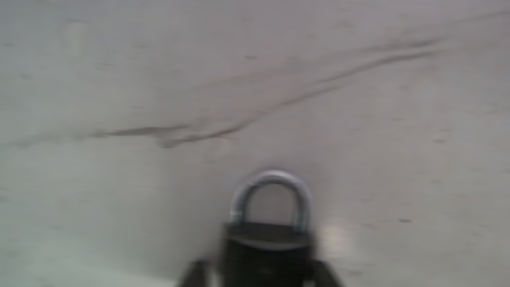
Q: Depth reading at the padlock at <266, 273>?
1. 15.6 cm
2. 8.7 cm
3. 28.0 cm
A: 2.
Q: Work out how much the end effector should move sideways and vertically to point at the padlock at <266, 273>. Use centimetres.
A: Right by 0.2 cm, then up by 0.9 cm
